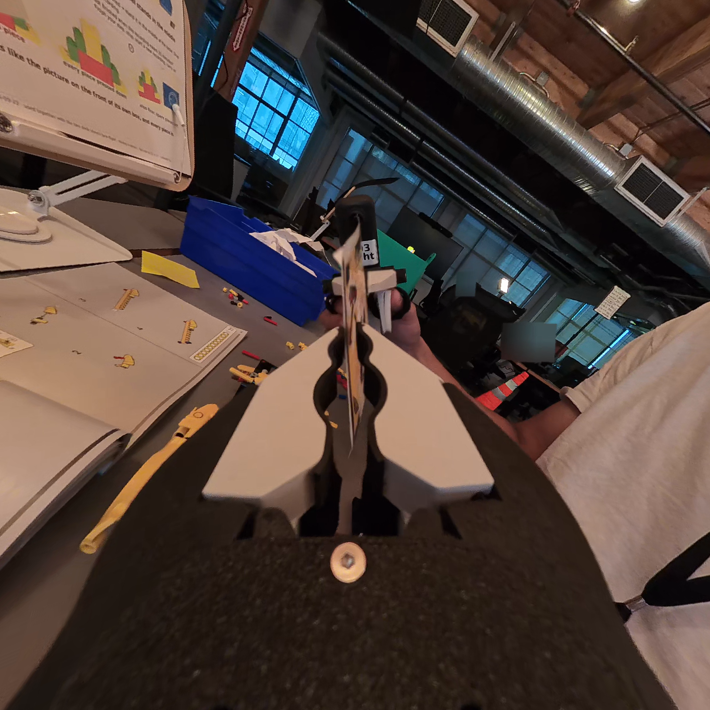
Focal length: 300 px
Input: what is distance between the blue bin at 246,249 and the open instruction booklet at 96,365
Use inches.
Output: 13.9 in.
Input: Give me the direct distance from the point at 532,112 to the grey table at 215,292. Use inches.
Output: 151.5 in.
Input: Which one is closer to the lens, the point at 497,477 or the blue bin at 246,249, in this image?
Output: The point at 497,477.
Input: Does the open instruction booklet at 96,365 lie beyond 5.6 in of the camera?
Output: Yes.
Input: What is the Euclidean distance between the point at 12,406 and the point at 497,477 (inches)?
Output: 9.4 in.
Input: How far does the grey table at 215,292 lie from the point of view of this shot (inches)?
Output: 19.7 in.
Input: Let me check the distance from the point at 705,266 to the thin printed sheet at 355,376. Use inches.
Output: 200.1 in.
Input: How far would I have to move to get from the point at 589,510 to the point at 212,254 in a straight line (inches)?
Output: 25.8 in.
